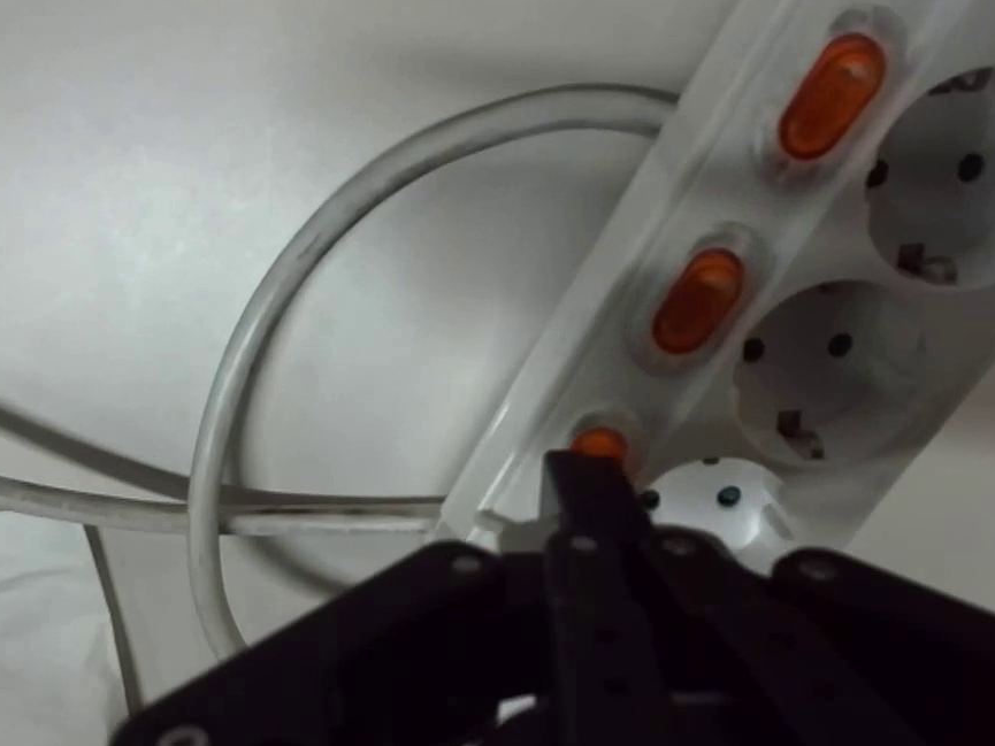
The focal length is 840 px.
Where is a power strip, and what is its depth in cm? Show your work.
Pixel: (907, 145)
Edge pixels: (638, 171), (982, 373)
Size in pixels = sqrt((982 - 638)^2 + (373 - 171)^2) = 399 px
Real size: about 8.0 cm
Depth = focal length * real size / size in pixels = 840 * 8.0 / 399 = 16.8 cm
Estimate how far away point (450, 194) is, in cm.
20.4
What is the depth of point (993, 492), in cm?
23.7
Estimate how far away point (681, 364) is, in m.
0.172
